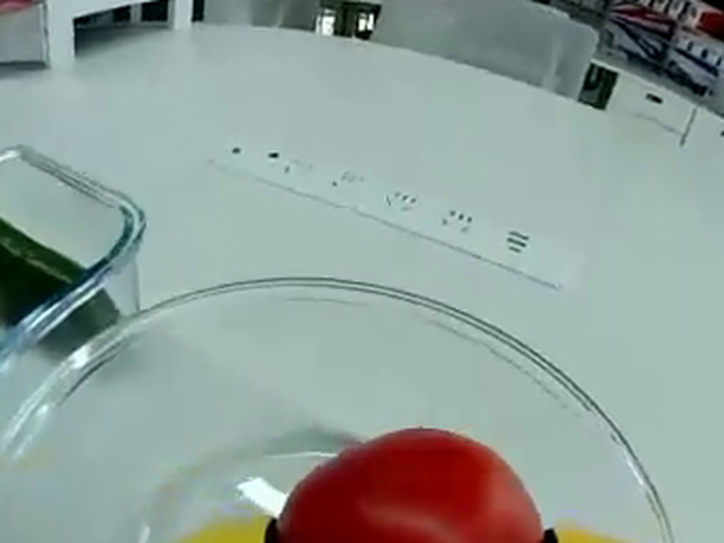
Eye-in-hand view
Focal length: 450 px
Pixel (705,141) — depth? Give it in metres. About 1.536 metres.
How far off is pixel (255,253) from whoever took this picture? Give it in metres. About 0.251 metres.
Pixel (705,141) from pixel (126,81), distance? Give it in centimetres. About 215.4 centimetres.
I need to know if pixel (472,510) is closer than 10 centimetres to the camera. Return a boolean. True
